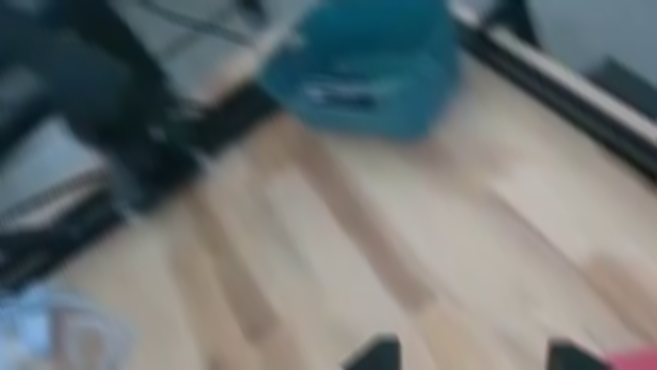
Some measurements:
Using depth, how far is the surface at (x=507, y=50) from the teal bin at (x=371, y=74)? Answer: ~161 millimetres
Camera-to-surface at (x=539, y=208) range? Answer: ~533 millimetres
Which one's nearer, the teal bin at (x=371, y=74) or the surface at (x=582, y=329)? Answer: the surface at (x=582, y=329)
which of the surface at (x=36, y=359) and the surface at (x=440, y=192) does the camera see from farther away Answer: the surface at (x=36, y=359)
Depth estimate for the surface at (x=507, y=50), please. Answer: ~669 millimetres
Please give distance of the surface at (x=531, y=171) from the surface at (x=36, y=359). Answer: ~543 millimetres
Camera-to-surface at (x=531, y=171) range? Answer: ~565 millimetres
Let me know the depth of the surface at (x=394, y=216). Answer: ~606 millimetres
